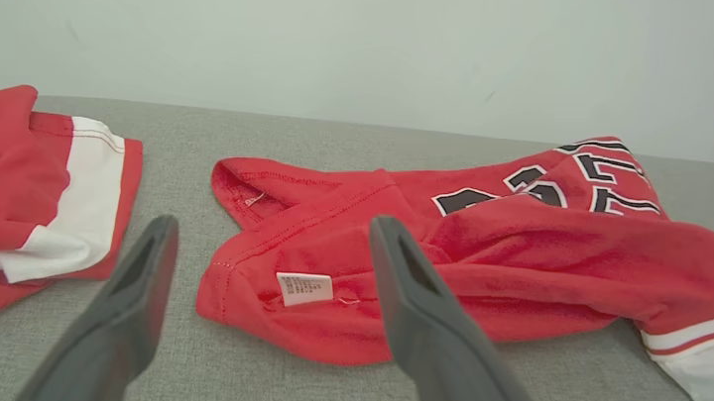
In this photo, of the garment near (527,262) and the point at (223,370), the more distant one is the garment near (527,262).
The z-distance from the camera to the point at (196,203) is thirty-one centimetres.
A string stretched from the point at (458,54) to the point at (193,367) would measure fifty-six centimetres.
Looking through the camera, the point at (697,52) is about seventy-three centimetres away.
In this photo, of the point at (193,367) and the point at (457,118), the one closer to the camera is the point at (193,367).
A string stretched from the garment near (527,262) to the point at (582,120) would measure fifty-five centimetres.
